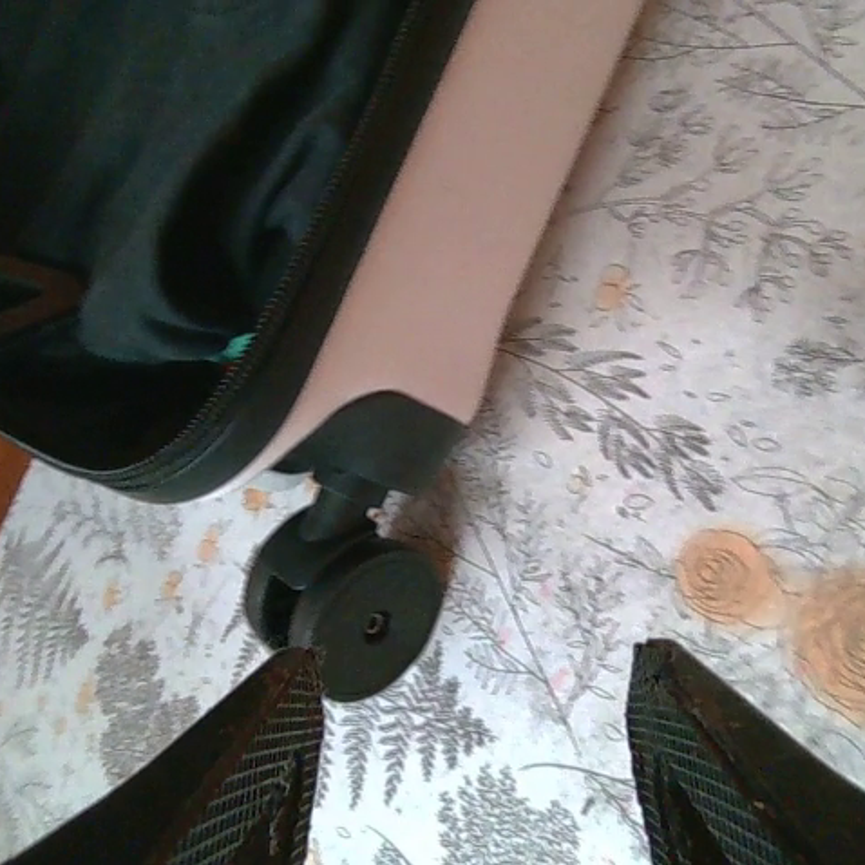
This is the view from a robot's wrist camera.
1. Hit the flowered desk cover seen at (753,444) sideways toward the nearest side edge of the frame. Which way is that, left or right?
Right
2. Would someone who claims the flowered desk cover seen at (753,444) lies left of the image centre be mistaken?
Yes
